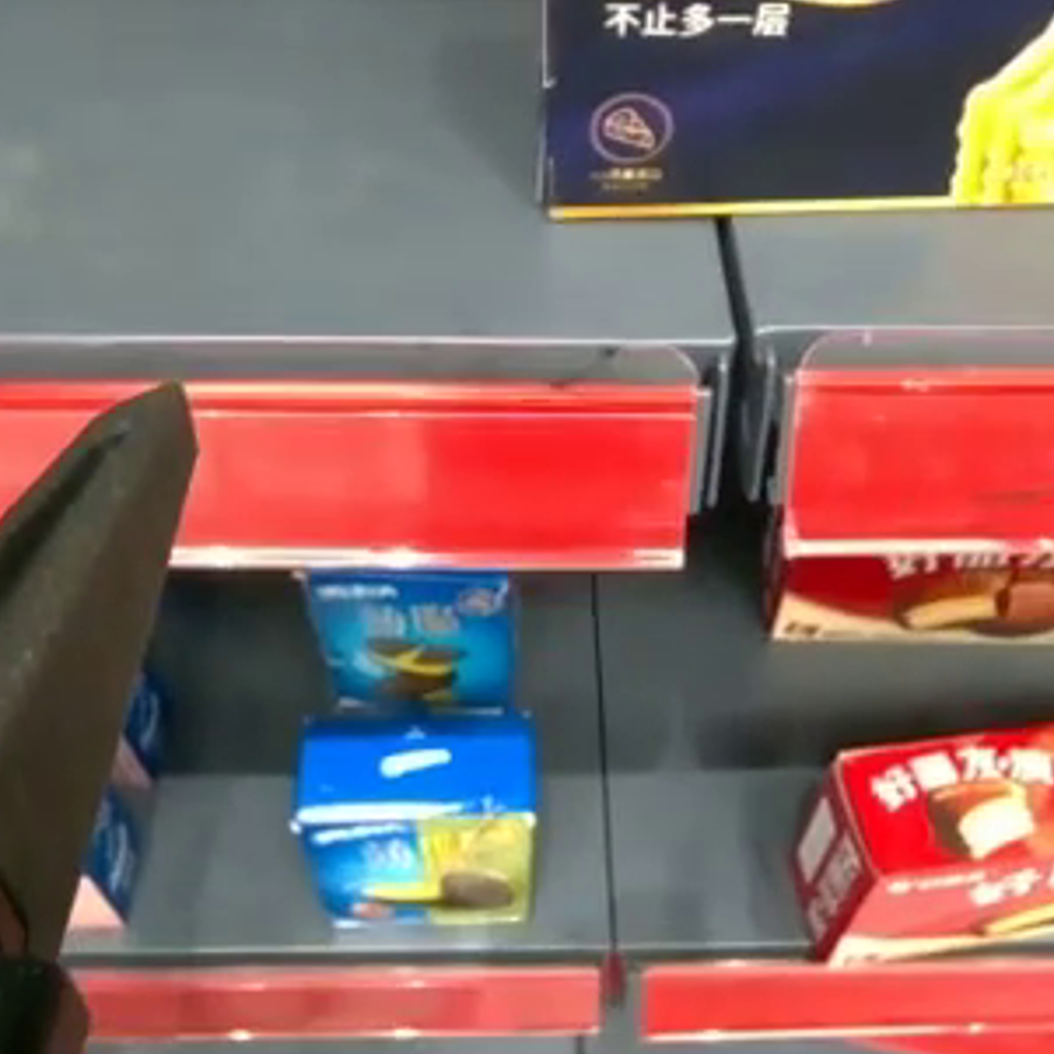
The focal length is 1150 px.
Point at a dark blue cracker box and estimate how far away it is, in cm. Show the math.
Position in the image: (411, 817)
Opposite edges: (295, 819), (534, 819)
Span in the image = 534 - 295 = 239 px
Real span ≈ 9.4 cm
Distance from the camera = focal length · real span / span in the image = 1150 · 9.4 / 239 = 45.2 cm
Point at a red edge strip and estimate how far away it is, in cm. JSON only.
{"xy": [372, 1003], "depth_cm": 52.3}
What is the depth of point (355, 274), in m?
0.237
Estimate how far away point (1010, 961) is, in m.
0.528
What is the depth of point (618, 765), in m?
0.588
